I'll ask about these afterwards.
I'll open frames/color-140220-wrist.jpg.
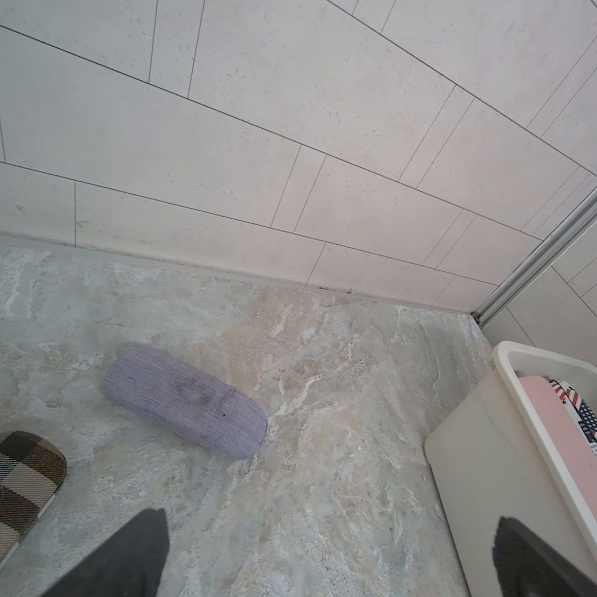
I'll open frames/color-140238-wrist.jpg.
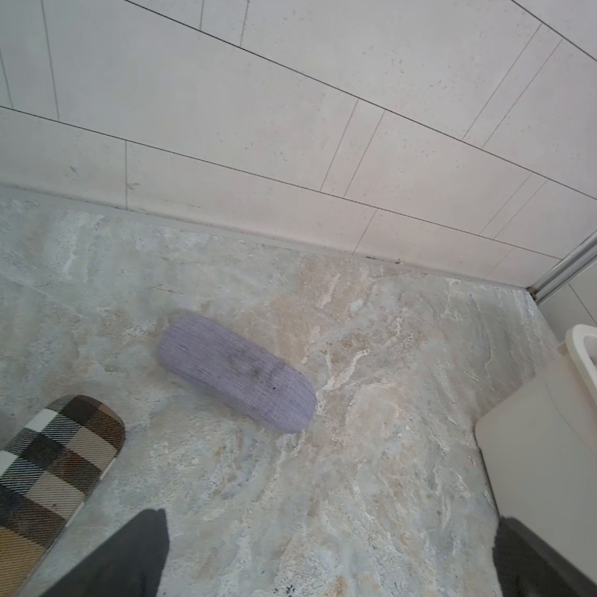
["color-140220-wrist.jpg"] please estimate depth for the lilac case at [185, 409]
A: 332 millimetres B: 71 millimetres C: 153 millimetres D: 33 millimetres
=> A
